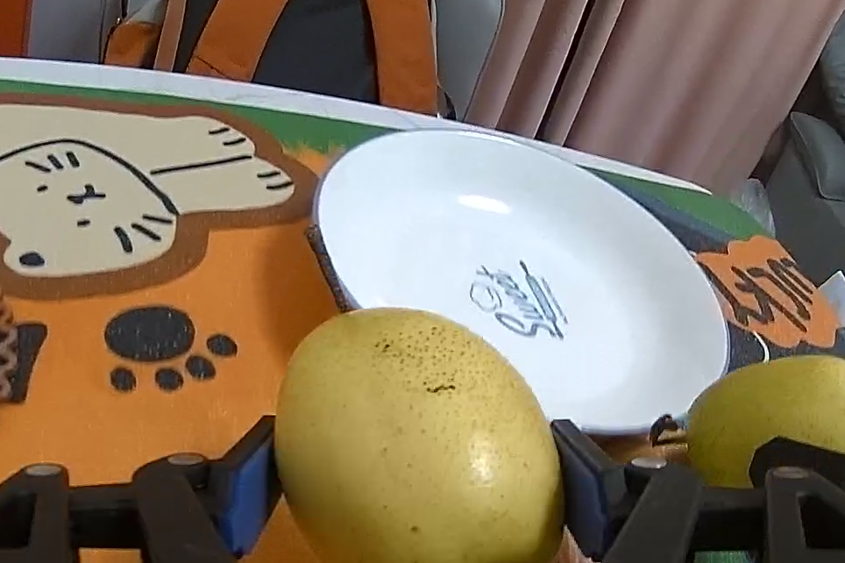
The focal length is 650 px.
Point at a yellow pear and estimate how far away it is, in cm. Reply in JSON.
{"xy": [415, 445], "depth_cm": 11.3}
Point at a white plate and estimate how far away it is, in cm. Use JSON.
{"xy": [487, 231], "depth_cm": 34.8}
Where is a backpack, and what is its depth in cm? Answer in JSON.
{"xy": [253, 2], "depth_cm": 60.0}
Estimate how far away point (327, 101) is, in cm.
43.6
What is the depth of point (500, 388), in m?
0.12
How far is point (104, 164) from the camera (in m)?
0.31
